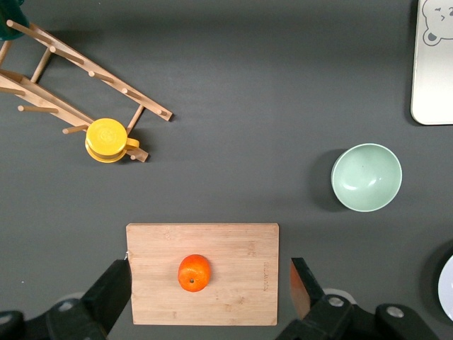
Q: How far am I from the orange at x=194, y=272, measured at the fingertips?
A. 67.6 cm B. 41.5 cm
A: B.
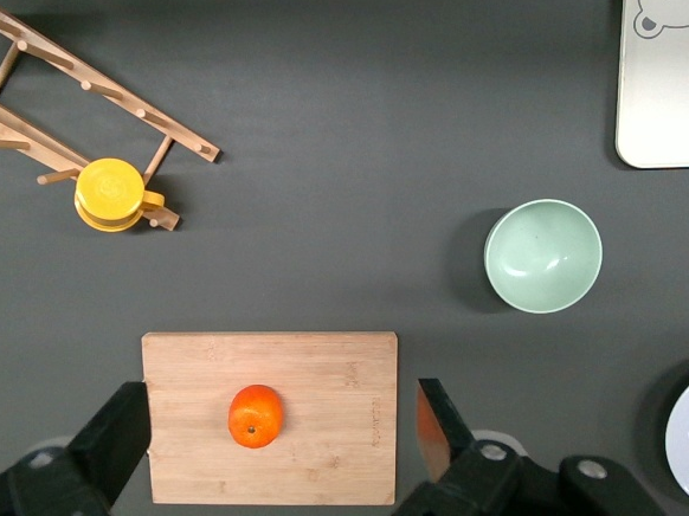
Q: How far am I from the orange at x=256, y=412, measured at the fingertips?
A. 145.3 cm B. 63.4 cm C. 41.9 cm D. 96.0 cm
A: C.
